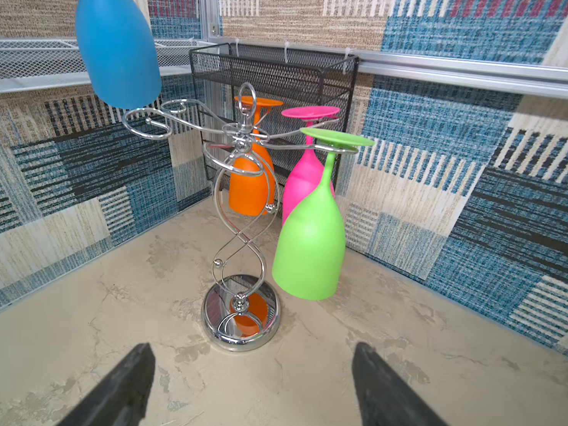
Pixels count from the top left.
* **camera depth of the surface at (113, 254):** 21.9 inches
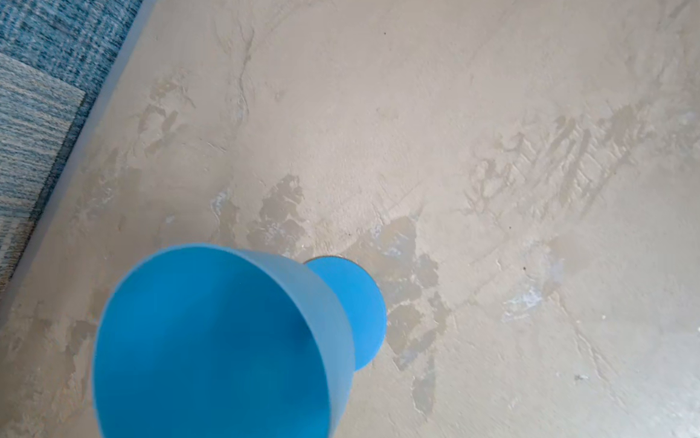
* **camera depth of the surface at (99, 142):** 13.0 inches
